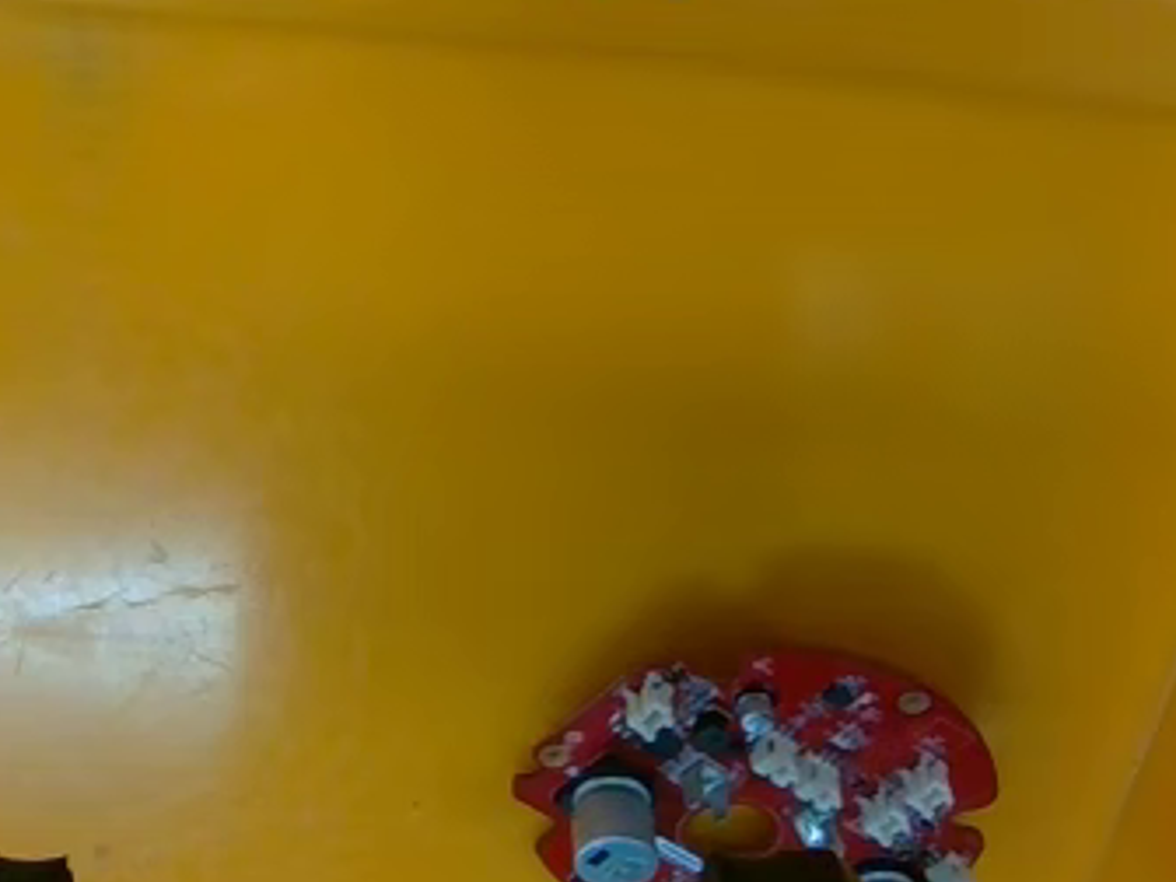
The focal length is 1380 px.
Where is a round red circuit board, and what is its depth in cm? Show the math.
Position in the image: (859, 761)
Edges: (548, 819), (992, 761)
Size in pixels = sqrt((992 - 548)^2 + (819 - 761)^2) = 448 px
Physical size ≈ 8.7 cm
Depth = focal length * physical size / size in pixels = 1380 * 8.7 / 448 = 26.8 cm
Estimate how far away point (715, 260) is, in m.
0.238
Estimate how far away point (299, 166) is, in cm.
22.9
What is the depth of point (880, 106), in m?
0.228
